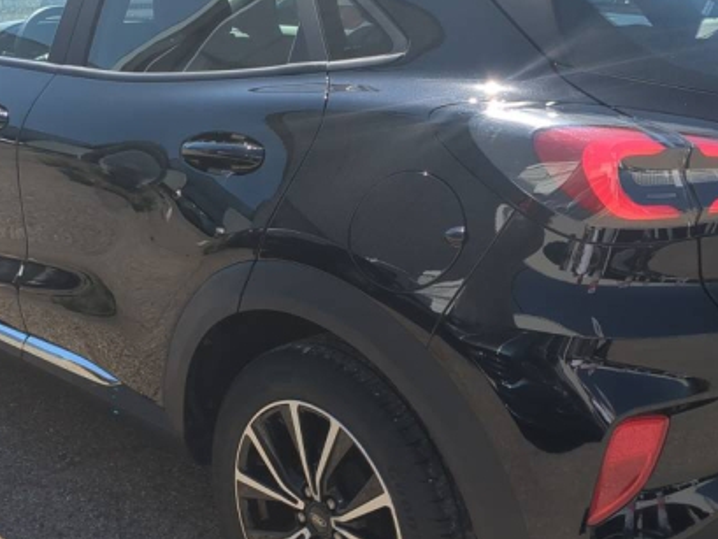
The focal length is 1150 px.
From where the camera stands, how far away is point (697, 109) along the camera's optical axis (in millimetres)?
2147

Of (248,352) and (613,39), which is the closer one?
(613,39)

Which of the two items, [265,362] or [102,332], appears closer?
[265,362]

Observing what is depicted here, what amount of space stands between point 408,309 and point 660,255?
0.48m

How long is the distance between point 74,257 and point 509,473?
1.45m

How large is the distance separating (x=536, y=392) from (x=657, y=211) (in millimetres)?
383

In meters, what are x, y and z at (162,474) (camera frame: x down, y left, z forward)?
(0.64, 0.61, 3.59)

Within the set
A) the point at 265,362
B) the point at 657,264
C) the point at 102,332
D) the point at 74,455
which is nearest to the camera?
the point at 657,264

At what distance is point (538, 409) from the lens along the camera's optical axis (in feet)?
6.83

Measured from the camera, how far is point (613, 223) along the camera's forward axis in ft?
6.63

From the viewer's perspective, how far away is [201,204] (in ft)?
8.72

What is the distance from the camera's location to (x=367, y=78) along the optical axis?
96.0 inches

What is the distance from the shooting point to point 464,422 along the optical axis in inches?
85.6

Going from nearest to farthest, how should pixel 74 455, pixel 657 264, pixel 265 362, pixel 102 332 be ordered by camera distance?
pixel 657 264 < pixel 265 362 < pixel 102 332 < pixel 74 455

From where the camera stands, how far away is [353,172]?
234 cm

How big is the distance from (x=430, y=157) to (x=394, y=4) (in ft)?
1.45

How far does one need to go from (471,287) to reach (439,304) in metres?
0.08

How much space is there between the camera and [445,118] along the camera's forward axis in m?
2.24

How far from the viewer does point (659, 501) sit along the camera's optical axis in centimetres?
213

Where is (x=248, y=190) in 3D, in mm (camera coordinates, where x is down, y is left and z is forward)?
(-176, 246, 2551)

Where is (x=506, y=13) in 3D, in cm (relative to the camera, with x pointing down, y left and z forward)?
(-52, -30, 235)

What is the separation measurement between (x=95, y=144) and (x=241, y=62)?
48cm
